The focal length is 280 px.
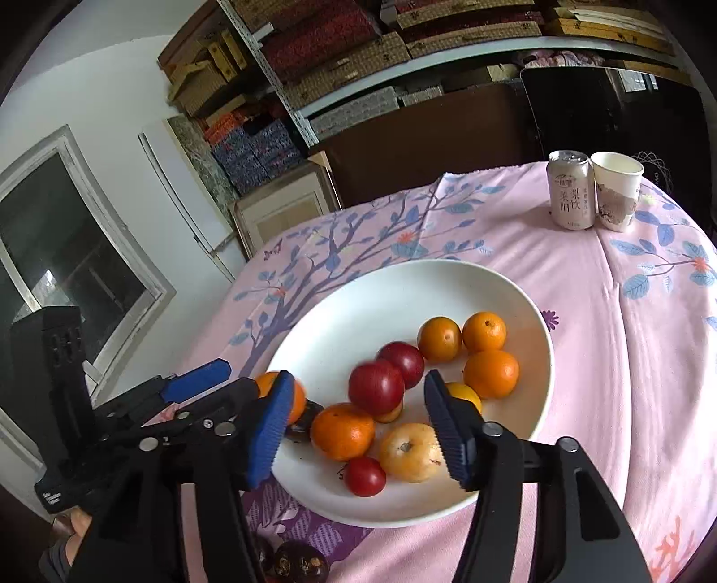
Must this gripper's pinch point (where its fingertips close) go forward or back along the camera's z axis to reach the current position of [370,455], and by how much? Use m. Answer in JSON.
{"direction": "forward", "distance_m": 0.054}

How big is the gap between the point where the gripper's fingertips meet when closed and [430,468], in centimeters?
7.6

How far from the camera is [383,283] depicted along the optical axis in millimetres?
308

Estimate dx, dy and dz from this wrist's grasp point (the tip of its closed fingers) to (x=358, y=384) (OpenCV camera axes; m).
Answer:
(-0.003, 0.017, 0.054)

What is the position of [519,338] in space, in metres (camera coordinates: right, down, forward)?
(0.126, 0.026, 0.192)

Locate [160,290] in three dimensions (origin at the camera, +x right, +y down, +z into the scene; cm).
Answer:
(-103.2, -7.8, 114.7)

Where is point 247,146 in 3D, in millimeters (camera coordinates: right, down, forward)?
(-608, -852, 1215)

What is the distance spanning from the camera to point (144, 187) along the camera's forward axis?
38.14 inches

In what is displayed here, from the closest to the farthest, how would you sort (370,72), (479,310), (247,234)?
(479,310)
(370,72)
(247,234)

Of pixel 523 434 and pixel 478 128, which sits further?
pixel 478 128

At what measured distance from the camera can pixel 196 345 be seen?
1.507ft

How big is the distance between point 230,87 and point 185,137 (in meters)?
0.38

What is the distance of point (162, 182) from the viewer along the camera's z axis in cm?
104.4

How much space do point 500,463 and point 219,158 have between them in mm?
1752

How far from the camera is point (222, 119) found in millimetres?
1120

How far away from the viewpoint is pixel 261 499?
0.20 m

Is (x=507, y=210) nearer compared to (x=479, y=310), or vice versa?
(x=479, y=310)

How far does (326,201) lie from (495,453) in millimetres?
1222

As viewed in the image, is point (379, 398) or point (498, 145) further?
point (498, 145)

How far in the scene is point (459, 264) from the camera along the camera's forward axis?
265mm

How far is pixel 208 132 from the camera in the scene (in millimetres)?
1181

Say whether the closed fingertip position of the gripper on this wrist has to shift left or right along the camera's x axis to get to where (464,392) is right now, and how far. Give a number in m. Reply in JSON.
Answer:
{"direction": "right", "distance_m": 0.066}

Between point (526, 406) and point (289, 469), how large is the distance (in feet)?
0.59

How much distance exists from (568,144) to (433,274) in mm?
906

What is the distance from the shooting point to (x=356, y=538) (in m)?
0.15

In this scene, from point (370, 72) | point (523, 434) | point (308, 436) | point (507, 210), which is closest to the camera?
point (523, 434)

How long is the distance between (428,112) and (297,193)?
0.68 m
